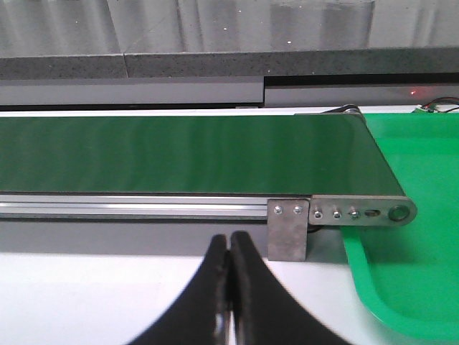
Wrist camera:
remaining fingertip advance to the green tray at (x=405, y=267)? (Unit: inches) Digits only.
6.0

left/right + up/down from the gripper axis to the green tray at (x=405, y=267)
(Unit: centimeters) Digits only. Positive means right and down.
14.6, 11.6

